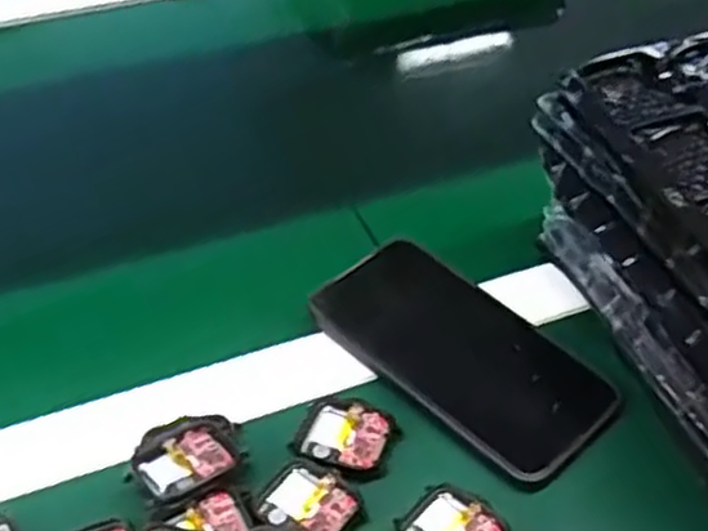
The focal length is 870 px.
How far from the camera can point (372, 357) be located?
444mm

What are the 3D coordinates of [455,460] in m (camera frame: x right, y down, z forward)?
(0.049, 0.093, 0.401)

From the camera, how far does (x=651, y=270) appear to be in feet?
1.241

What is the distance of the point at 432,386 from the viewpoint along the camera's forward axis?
0.424 m

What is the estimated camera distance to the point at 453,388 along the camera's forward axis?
421 mm

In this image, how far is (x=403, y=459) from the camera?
40.6 cm

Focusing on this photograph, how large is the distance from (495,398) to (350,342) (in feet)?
0.272

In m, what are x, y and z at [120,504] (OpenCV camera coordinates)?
(-0.101, 0.108, 0.393)

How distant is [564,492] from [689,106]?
0.635 feet

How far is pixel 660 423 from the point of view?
0.411m

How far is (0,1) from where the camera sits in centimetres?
78.4

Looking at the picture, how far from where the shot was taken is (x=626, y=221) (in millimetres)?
388

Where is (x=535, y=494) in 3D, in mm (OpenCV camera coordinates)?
(85, 107, 387)

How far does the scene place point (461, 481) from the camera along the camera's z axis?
1.283 feet
